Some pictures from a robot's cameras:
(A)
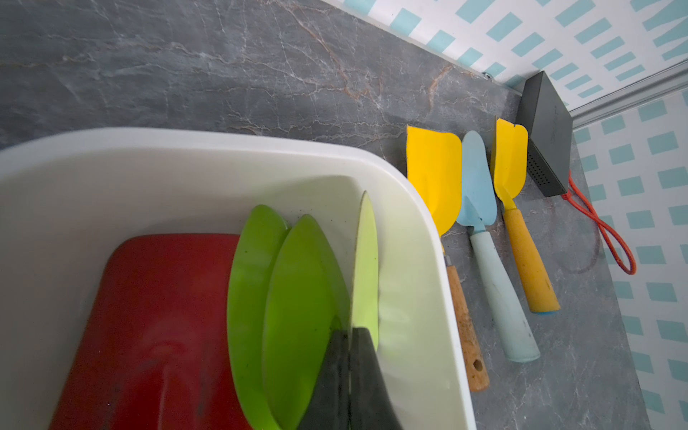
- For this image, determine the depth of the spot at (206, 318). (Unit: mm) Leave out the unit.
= 98
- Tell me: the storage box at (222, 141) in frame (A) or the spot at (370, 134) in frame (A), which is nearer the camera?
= storage box at (222, 141) in frame (A)
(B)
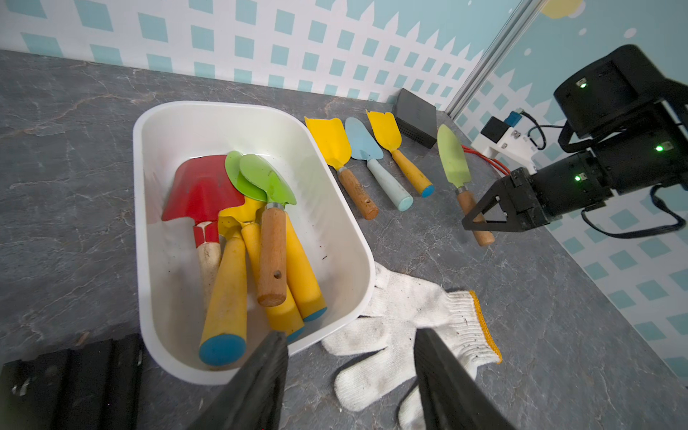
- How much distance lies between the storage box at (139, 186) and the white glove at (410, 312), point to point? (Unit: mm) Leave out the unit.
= 271
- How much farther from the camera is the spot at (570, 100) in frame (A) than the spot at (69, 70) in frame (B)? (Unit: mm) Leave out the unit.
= 187
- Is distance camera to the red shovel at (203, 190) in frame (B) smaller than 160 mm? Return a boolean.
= false
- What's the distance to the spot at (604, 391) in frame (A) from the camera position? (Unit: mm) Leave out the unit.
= 323
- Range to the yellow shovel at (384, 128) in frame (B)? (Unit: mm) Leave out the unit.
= 470
